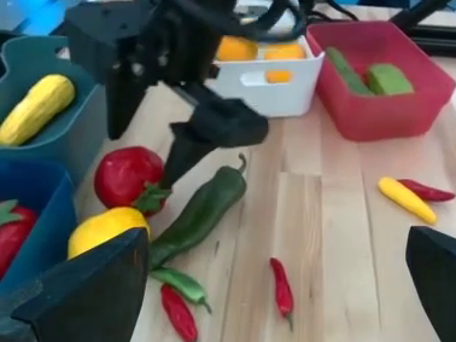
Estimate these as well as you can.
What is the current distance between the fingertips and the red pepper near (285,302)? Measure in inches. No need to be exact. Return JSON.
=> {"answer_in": 8}
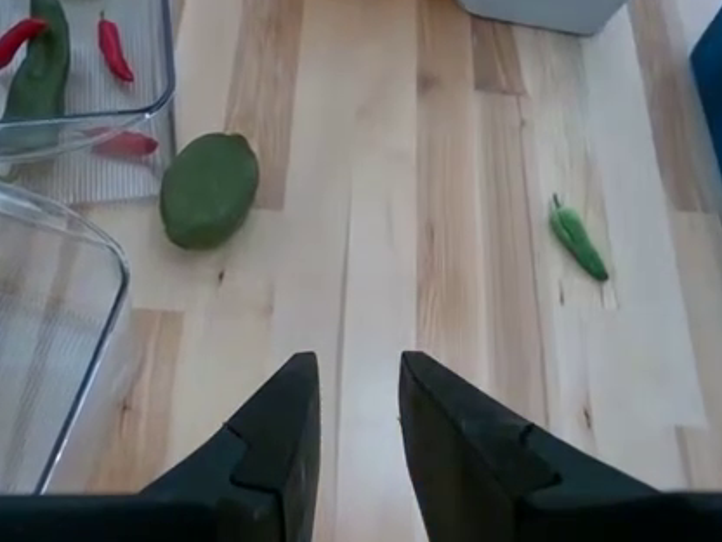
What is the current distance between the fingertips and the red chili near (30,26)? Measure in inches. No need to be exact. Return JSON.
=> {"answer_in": 14}
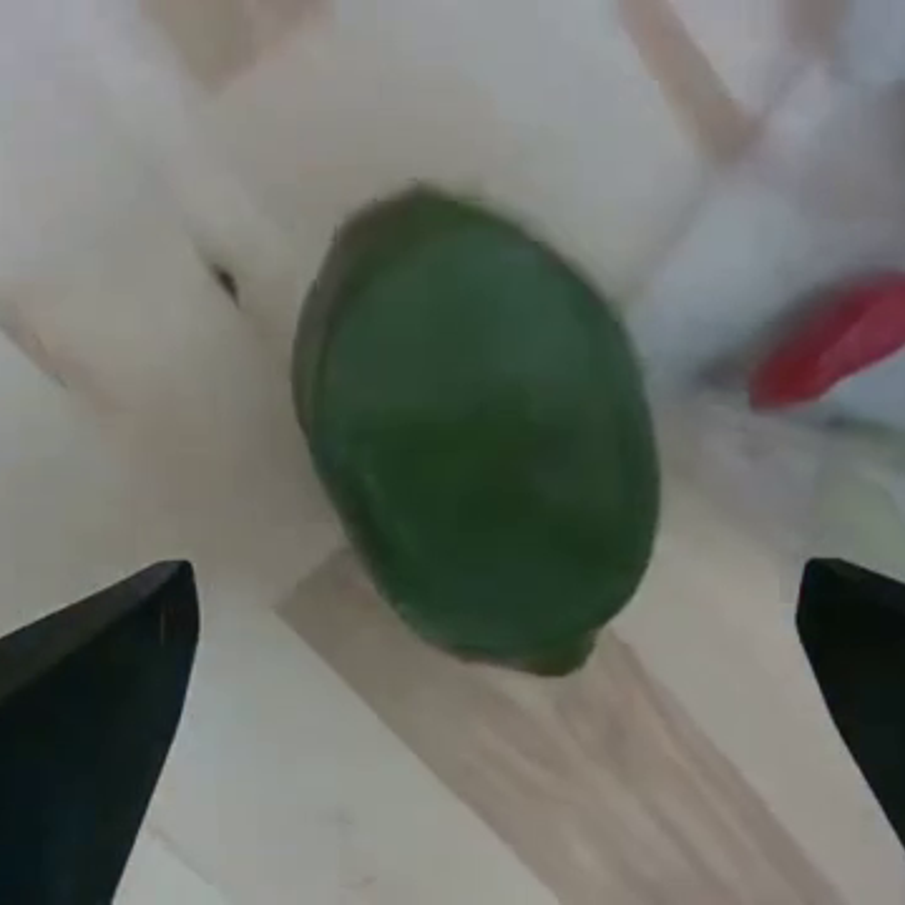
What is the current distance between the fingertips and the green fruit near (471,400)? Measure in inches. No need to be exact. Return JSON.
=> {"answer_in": 1}
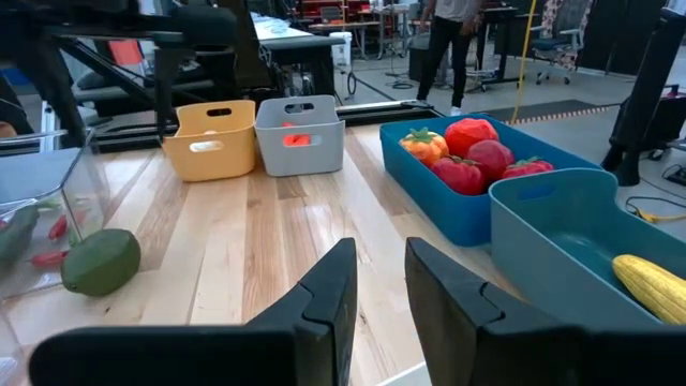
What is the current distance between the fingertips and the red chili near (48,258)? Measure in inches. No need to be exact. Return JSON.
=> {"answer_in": 15}
